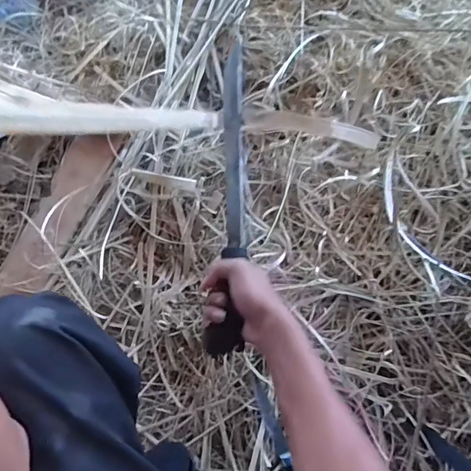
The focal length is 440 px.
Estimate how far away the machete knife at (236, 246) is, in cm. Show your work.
Opposite edges: (240, 44), (223, 353)
True span across the line of sight ≈ 37.1 cm
Span in the image = √((240 − 223)² + (353 − 44)²) = 309 px
Distance = focal length × true span ÷ span in the image = 440 × 37.1 ÷ 309 = 52.8 cm
